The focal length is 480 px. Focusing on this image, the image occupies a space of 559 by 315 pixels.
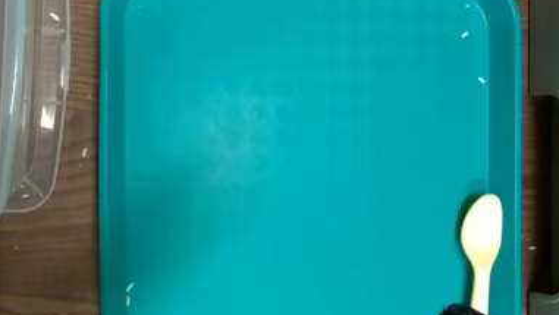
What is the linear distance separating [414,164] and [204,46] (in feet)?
0.579

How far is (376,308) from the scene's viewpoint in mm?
361

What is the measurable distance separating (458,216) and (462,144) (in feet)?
0.178

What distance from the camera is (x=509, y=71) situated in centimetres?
38.2

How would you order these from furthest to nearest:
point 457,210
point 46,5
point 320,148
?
point 457,210 > point 320,148 > point 46,5

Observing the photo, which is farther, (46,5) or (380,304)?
(380,304)

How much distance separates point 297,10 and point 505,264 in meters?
0.244

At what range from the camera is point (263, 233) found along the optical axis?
0.334 m

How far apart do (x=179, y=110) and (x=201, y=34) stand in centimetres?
5.4

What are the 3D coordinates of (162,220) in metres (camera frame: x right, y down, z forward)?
(-0.079, 0.042, 0.312)

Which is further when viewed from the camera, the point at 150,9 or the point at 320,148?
the point at 320,148

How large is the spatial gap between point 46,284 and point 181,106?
0.147 metres

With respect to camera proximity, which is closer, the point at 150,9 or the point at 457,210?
the point at 150,9

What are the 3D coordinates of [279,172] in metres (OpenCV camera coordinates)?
(-0.001, 0.010, 0.337)

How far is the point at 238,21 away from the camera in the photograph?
12.86 inches

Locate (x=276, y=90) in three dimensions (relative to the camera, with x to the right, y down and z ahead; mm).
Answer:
(-3, -47, 336)

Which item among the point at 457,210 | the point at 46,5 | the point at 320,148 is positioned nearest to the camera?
the point at 46,5

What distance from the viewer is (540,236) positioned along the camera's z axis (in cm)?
40.4

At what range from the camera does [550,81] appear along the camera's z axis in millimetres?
388

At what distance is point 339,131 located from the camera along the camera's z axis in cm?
35.1

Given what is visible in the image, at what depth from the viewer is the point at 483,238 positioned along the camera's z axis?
373 mm

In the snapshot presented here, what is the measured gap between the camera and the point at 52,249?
29.2cm

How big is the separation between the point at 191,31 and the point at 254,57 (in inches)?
1.85
